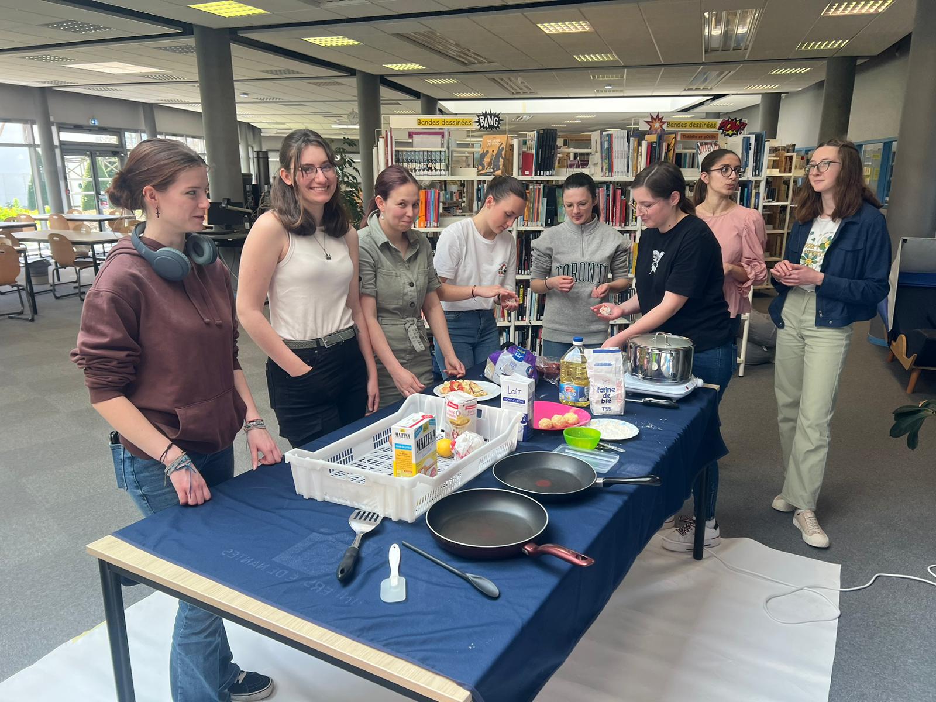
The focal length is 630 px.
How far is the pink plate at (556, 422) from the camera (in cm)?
201.2
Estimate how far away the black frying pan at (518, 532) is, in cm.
134.6
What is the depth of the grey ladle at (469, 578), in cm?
113.5
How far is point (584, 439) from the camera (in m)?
1.773
